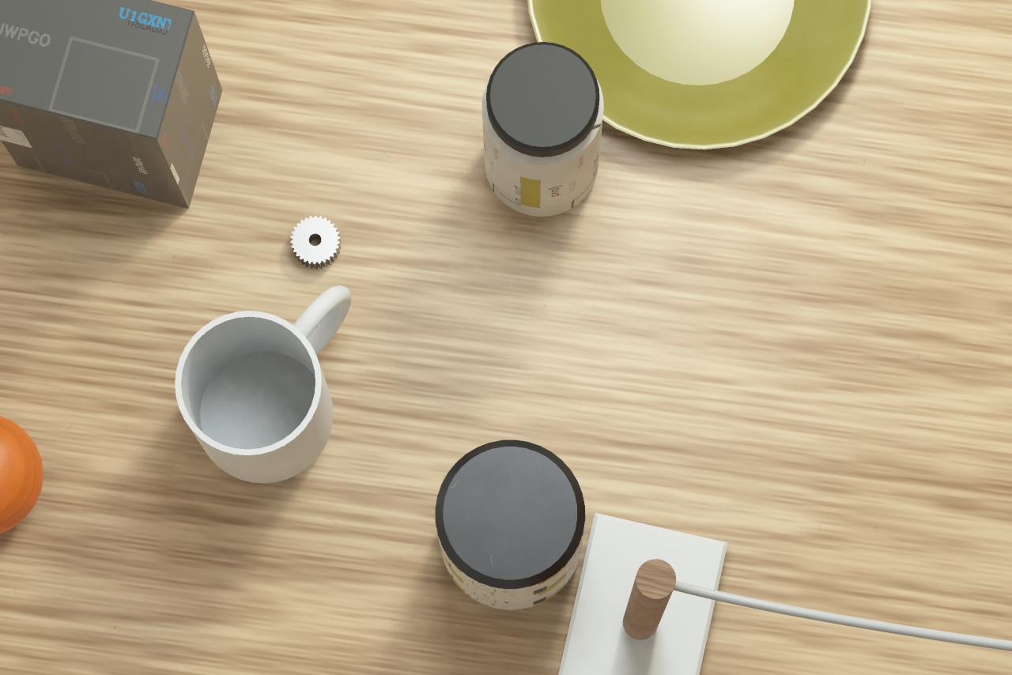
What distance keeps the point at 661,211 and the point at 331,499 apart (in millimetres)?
234

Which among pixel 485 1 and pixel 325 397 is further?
pixel 485 1

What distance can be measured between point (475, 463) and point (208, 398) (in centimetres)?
18.5

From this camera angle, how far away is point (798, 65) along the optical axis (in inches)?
67.85

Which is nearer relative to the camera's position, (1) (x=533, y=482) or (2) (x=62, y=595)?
(1) (x=533, y=482)

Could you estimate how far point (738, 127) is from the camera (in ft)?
5.609

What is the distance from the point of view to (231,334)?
1.645m

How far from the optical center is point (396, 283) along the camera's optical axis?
1714mm

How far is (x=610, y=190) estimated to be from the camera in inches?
67.84

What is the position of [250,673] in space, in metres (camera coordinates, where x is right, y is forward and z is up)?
(-0.133, 1.677, -0.175)

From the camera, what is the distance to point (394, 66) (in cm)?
173.6

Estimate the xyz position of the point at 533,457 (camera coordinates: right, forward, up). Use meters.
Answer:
(0.013, 1.586, -0.059)

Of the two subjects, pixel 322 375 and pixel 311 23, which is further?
pixel 311 23

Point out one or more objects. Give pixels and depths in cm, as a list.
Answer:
- mug (261,389): 170.0 cm
- box (107,93): 157.7 cm

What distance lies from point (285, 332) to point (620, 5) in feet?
0.888

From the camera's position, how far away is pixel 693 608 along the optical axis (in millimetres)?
1667

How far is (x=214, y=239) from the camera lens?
67.69 inches

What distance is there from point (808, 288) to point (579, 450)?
0.491ft
